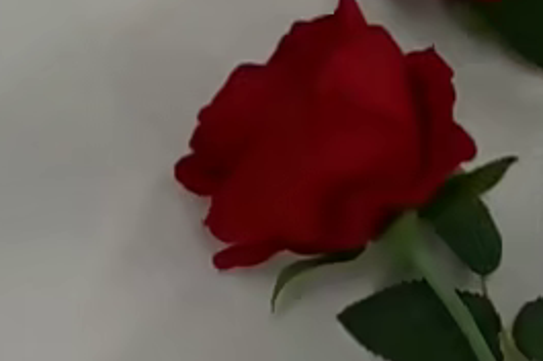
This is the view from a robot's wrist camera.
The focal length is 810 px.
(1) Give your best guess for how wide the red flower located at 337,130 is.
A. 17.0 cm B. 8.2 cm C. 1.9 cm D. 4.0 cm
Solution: B. 8.2 cm
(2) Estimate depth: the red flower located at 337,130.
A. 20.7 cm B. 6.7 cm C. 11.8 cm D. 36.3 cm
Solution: A. 20.7 cm
